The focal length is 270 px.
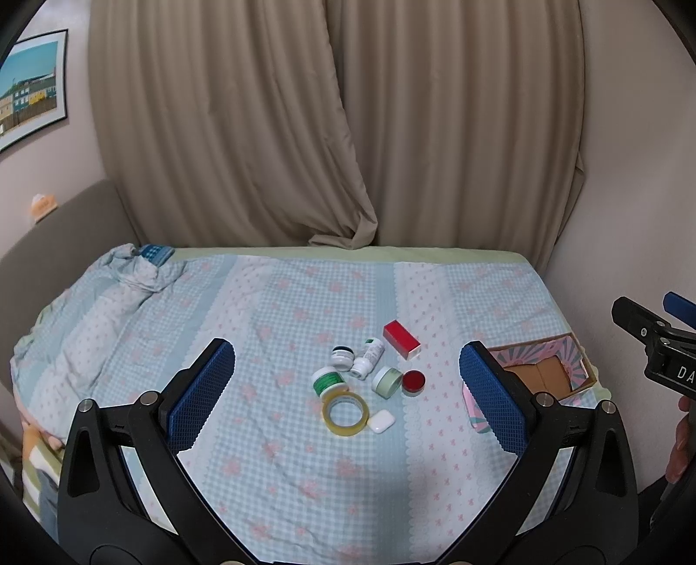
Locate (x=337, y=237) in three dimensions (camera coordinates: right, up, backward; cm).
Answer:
(-4.4, 12.5, -106.9)

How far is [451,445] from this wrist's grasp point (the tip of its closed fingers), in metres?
0.51

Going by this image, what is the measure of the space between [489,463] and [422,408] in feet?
0.70

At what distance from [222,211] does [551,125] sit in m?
1.34

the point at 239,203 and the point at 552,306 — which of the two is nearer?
the point at 552,306

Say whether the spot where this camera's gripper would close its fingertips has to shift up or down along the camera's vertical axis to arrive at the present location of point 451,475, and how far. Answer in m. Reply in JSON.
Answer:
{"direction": "down", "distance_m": 0.381}

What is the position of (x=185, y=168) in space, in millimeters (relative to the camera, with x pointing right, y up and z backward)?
(-674, 417, -913)

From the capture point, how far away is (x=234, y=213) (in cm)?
100.4

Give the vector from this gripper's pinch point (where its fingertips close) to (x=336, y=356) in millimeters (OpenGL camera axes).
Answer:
(-27, -173, -486)

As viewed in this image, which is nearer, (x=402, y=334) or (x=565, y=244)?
(x=402, y=334)

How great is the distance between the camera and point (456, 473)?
39.3 cm

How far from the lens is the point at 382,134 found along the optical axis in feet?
2.76

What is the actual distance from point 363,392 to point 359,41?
3.272 feet

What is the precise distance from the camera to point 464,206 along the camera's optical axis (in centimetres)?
98.1

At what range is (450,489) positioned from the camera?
365 mm

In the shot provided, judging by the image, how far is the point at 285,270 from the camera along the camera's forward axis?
92.7 centimetres

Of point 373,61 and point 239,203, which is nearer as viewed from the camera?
point 373,61

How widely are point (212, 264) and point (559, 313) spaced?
1306 mm

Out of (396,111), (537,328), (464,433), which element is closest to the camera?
(464,433)

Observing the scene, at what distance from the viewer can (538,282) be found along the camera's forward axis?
81.2 cm

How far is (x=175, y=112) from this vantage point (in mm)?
753

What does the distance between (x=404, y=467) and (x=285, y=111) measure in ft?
3.42

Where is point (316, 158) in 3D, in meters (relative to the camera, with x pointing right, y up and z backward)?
(-0.108, 0.372, -0.854)

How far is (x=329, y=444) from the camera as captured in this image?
47.2 cm

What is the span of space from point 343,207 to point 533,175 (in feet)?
2.53

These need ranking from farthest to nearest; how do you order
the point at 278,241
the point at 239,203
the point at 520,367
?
1. the point at 278,241
2. the point at 239,203
3. the point at 520,367

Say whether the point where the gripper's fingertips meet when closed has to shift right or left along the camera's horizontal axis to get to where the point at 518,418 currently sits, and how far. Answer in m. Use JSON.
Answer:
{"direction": "right", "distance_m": 0.053}
